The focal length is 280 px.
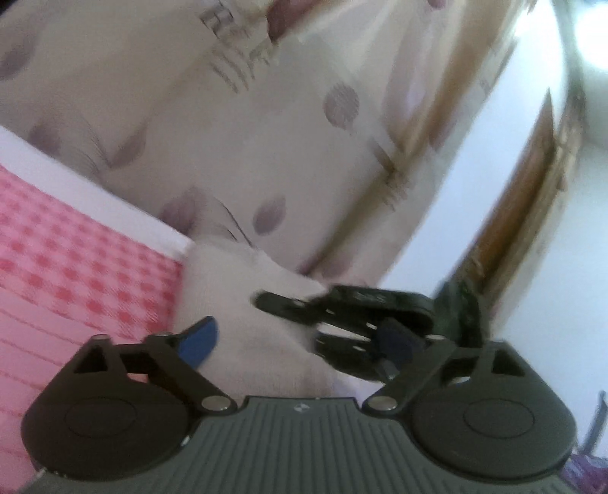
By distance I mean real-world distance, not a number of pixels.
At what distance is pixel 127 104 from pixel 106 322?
0.974 feet

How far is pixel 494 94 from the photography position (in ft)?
2.292

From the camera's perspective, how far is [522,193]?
3.601 ft

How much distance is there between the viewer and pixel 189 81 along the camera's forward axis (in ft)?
1.029

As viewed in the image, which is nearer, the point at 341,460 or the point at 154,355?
the point at 341,460

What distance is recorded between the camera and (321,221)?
1.874ft

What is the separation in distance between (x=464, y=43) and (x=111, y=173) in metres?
0.791

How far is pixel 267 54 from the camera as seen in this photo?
338mm

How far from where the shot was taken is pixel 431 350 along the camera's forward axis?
8.6cm

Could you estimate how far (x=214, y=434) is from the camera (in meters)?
0.049

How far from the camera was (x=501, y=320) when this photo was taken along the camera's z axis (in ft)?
3.903

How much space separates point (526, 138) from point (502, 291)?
73.8 centimetres

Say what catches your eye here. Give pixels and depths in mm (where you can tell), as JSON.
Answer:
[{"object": "small white garment", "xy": [247, 304]}, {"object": "pink checked cloth", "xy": [76, 266], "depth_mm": 176}]

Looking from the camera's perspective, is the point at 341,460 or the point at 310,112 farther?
the point at 310,112

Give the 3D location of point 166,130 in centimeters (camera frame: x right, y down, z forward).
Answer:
(-19.0, -16.9, 33.6)

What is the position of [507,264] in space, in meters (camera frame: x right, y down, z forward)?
(1.034, 0.056, 1.182)

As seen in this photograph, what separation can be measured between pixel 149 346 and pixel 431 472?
3.57 inches

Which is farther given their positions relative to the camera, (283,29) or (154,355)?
(283,29)
